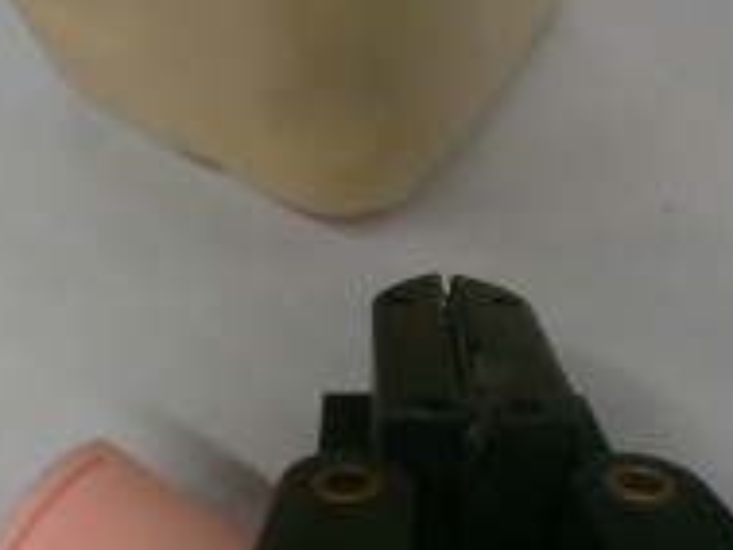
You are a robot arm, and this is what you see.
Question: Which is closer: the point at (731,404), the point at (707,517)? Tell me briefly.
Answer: Looks like the point at (707,517).

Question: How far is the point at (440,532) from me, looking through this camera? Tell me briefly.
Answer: Roughly 3.0 inches from the viewpoint.

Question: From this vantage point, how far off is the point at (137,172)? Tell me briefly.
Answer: The camera is 6.3 inches from the point at (137,172).

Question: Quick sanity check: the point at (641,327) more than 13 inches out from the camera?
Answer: No.

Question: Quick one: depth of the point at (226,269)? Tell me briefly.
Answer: It's roughly 5.9 inches from the lens.

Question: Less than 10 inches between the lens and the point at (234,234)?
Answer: Yes.

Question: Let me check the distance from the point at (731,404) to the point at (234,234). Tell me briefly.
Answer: They're about 3.5 inches apart.

